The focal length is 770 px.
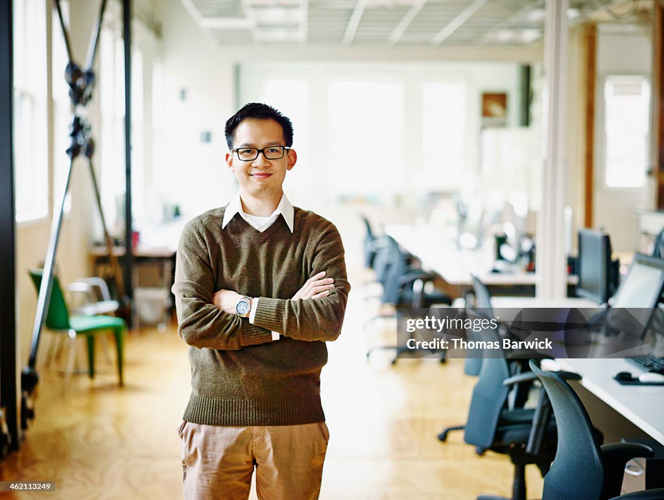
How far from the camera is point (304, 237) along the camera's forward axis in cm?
194

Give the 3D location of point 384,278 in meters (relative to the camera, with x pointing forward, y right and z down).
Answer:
(6.89, 0.47, 0.25)

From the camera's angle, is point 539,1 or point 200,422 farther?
point 539,1

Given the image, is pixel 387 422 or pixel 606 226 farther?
pixel 606 226

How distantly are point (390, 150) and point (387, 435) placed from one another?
854cm

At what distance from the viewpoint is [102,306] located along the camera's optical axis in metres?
5.82

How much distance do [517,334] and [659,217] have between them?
21.8ft

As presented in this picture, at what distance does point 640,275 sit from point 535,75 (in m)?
9.39

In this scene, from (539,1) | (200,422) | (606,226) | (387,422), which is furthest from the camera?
(606,226)

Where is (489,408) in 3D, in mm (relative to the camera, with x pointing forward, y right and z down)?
(3160, 644, 647)

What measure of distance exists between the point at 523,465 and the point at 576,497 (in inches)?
40.6

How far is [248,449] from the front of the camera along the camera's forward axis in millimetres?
1914

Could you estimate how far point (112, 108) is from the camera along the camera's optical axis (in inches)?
312

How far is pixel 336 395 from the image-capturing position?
16.8 feet

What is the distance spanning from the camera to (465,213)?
7.70 meters

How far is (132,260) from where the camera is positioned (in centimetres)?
679

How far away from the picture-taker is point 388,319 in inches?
301

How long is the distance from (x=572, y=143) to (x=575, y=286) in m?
6.47

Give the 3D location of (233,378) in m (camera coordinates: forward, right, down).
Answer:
(1.90, -0.24, 0.31)

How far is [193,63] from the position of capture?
386 inches

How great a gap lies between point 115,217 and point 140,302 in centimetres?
94

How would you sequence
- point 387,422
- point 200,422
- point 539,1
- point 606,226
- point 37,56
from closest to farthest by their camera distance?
point 200,422
point 387,422
point 37,56
point 539,1
point 606,226

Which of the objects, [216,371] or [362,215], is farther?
[362,215]
